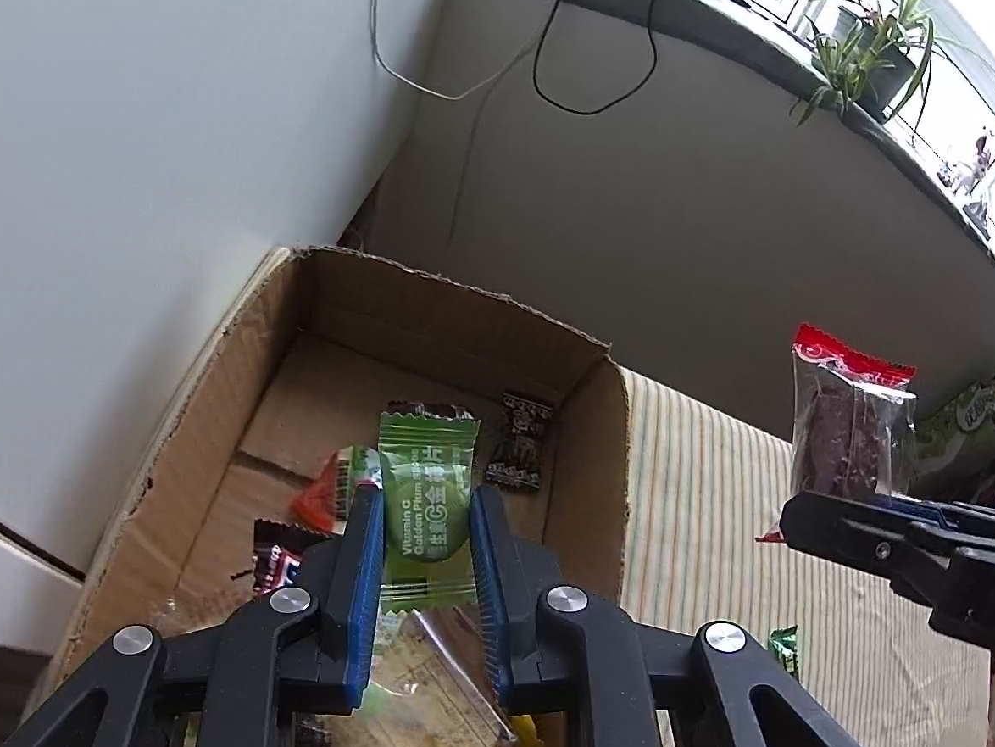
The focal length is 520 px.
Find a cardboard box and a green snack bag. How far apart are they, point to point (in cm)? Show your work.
Cardboard box: pixel (331, 336), depth ~ 27.4 cm
Green snack bag: pixel (425, 447), depth ~ 12.3 cm
Difference in the image plane ~ 6.2 cm
Depth difference = 27.4 - 12.3 = 15.1 cm
Straight-line distance = sqrt(difference in the image plane**2 + depth difference**2) = sqrt(6.2**2 + 15.1**2) = 16.3 cm
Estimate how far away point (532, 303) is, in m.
0.789
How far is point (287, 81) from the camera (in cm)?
24.0
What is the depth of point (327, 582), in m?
0.085
